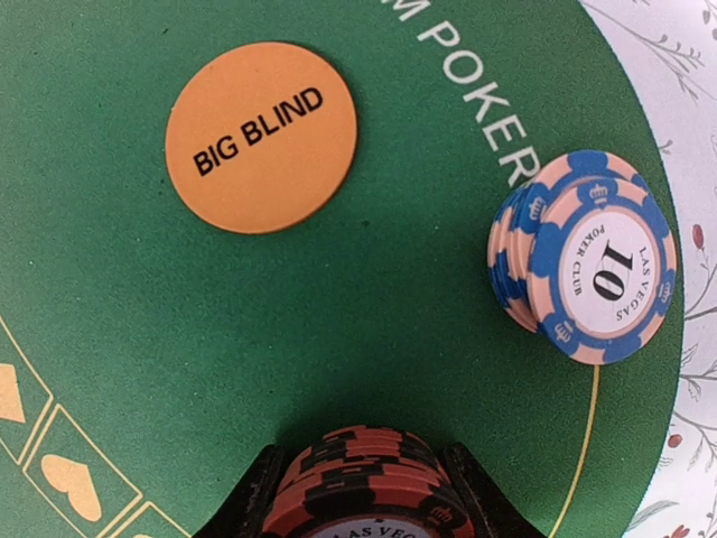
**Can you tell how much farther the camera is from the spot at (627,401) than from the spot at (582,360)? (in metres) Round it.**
The spot at (627,401) is 0.02 m farther back.

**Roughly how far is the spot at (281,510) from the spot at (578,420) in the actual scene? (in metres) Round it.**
Roughly 0.08 m.

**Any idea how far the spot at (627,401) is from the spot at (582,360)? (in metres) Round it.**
Somewhere around 0.04 m.

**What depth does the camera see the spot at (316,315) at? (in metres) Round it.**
0.09 m.

